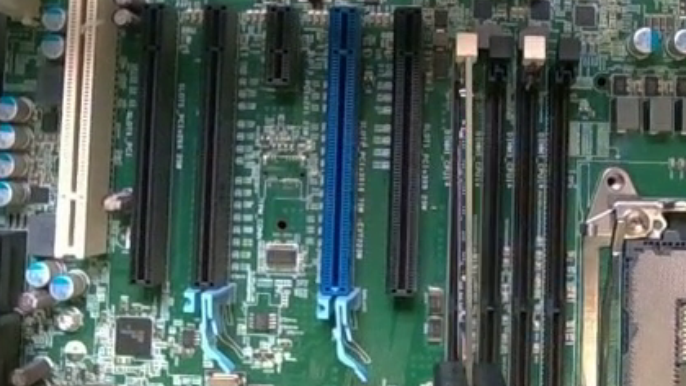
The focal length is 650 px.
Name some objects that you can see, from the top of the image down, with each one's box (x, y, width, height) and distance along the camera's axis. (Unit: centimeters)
1. black expansion slot: [131, 5, 47, 281], 20.6 cm
2. black expansion slot: [385, 7, 38, 291], 20.7 cm
3. black RAM slot: [194, 7, 43, 279], 20.5 cm
4. cylindrical capacitor: [49, 270, 41, 33], 20.2 cm

